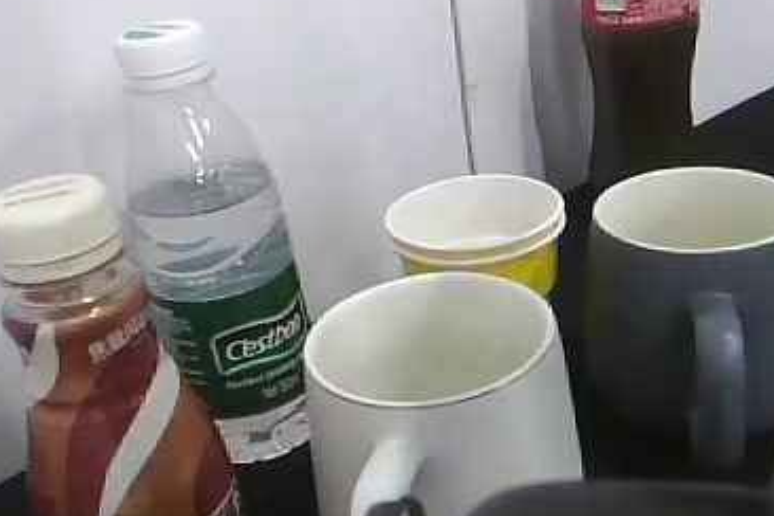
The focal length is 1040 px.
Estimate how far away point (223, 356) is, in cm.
38.3
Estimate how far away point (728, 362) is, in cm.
32.7
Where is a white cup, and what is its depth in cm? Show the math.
Pixel: (434, 371)
Endpoints: (314, 442), (572, 405)
Apparent size = sqrt((572 - 314)^2 + (442 - 405)^2) = 261 px
Actual size ≈ 7.9 cm
Distance = focal length * actual size / apparent size = 1040 * 7.9 / 261 = 31.5 cm
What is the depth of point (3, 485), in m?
0.41
